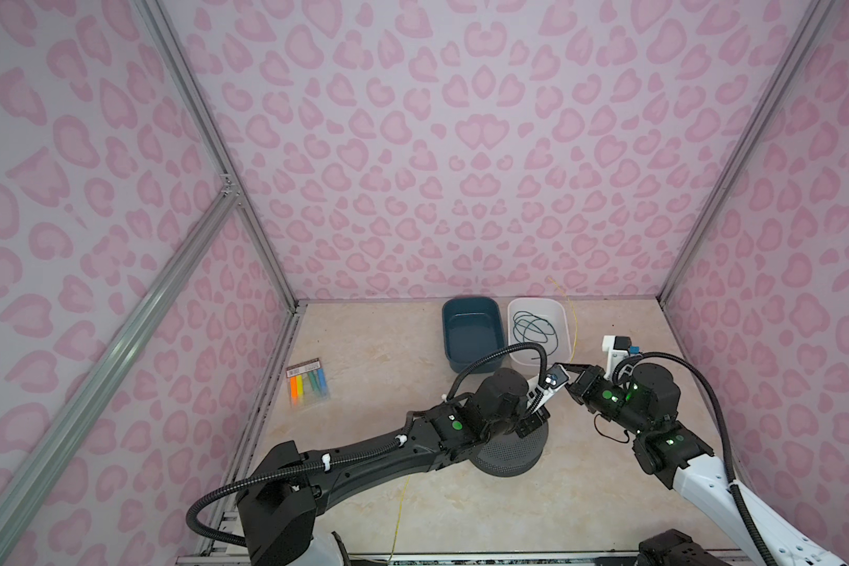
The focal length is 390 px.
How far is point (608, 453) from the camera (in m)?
0.92
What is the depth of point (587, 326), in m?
1.18
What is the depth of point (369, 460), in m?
0.48
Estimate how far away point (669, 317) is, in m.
1.25
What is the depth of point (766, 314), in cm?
87.9
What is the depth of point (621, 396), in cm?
65.9
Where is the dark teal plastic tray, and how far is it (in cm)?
(475, 326), 117.1 cm
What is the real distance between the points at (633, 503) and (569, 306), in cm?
58.5
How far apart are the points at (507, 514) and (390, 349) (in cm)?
53.7
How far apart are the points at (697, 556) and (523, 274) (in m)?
0.81
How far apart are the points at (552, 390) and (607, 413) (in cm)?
12.2
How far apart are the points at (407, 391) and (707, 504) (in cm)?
69.3
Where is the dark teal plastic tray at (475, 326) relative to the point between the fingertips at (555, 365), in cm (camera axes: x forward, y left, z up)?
40.1, 14.1, 8.6
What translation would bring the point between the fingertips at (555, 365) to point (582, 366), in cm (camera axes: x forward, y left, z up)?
-4.7, -3.8, 0.2
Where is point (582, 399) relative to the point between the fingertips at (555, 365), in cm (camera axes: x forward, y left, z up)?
-9.6, -2.3, -5.1
